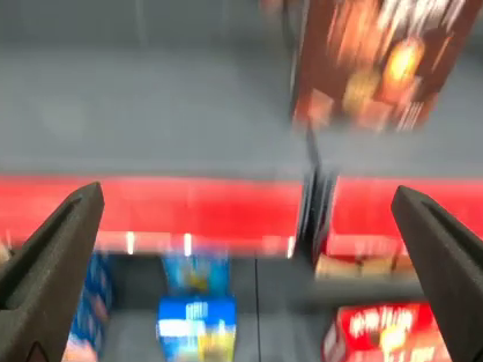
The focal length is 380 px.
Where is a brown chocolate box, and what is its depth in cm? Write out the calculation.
Position in the image: (383, 45)
Endpoints: (298, 65), (452, 65)
Size in pixels = 452 - 298 = 154 px
Actual size ~ 9.5 cm
Depth = focal length * actual size / size in pixels = 380 * 9.5 / 154 = 23.4 cm
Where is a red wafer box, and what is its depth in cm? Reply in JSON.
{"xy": [383, 341], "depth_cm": 47.4}
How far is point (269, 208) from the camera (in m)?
0.241
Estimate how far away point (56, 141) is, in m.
0.248
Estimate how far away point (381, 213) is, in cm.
24.1
